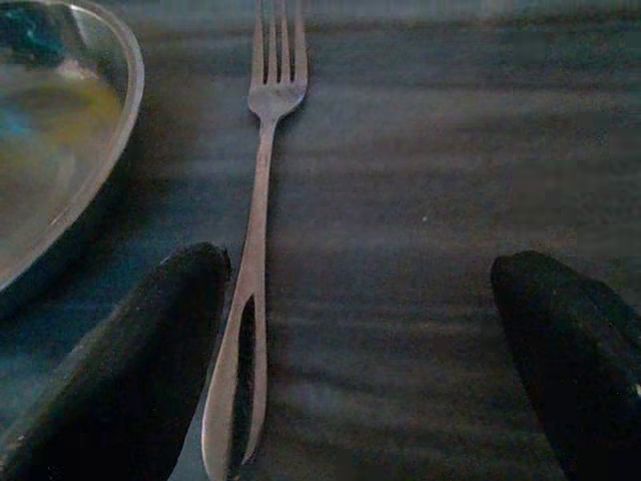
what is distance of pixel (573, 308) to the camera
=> The range from the camera to pixel (573, 308) is 6.9 centimetres.
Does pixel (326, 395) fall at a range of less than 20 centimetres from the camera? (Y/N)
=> Y
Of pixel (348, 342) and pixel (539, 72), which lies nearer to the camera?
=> Of pixel (348, 342) and pixel (539, 72), the one in front from the camera's view is pixel (348, 342).
